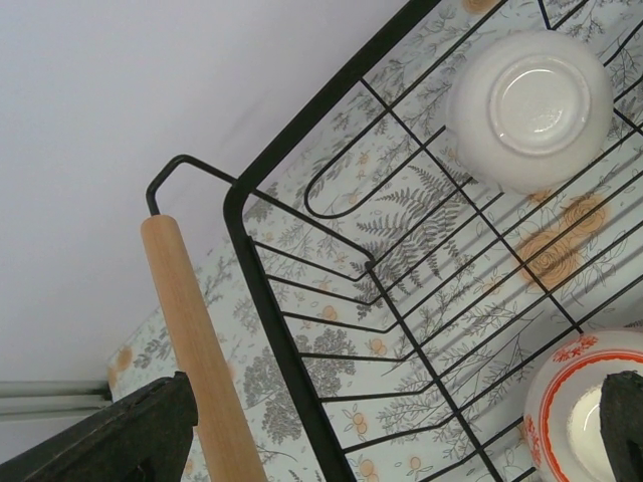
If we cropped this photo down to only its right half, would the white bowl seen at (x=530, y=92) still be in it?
yes

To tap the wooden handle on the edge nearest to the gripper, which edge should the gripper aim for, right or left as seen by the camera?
right

